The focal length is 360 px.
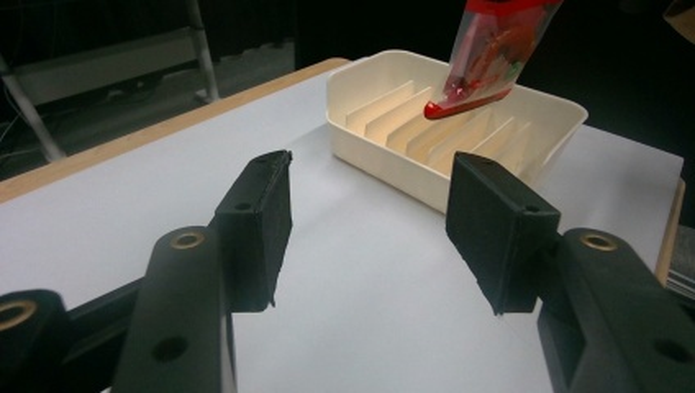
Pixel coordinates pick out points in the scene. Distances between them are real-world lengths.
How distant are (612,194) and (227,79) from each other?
213.1cm

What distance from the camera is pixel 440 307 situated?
0.276m

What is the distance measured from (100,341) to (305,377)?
0.633 ft

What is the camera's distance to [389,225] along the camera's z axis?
34.2 cm

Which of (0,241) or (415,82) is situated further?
(415,82)

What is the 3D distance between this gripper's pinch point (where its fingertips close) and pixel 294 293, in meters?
0.197

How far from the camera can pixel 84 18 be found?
151.6 centimetres

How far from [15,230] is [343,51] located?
1.221 m

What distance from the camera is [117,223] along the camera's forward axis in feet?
1.091

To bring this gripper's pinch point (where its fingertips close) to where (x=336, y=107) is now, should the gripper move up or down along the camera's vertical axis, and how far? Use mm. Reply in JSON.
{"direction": "up", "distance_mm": 97}

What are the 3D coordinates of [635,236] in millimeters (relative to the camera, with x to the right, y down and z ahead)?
(275, 38, 338)

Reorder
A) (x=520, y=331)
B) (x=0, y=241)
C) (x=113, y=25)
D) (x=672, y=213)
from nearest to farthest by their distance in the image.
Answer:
(x=520, y=331) < (x=0, y=241) < (x=672, y=213) < (x=113, y=25)

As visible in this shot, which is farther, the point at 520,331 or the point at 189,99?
the point at 189,99

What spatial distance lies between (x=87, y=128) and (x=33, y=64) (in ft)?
1.243

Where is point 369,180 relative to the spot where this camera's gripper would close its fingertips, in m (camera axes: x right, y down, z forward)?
(0.019, -0.013, 0.284)

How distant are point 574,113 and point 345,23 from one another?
1.130 metres

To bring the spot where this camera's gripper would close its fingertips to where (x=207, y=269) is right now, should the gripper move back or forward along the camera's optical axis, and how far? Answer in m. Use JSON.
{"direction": "back", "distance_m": 0.041}

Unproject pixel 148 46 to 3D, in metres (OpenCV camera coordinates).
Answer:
(-0.889, -0.670, 1.574)

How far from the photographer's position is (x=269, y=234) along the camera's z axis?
3.36 inches

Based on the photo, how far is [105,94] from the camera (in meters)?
1.863

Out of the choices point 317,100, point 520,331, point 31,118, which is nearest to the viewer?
point 520,331

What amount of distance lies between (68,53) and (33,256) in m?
1.625

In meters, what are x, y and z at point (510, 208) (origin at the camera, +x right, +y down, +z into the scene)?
(0.036, 0.003, 0.079)

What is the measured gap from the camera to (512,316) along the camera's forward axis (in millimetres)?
271

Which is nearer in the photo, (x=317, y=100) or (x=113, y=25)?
(x=317, y=100)

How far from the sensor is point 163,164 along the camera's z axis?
0.407m

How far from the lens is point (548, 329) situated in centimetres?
7.3
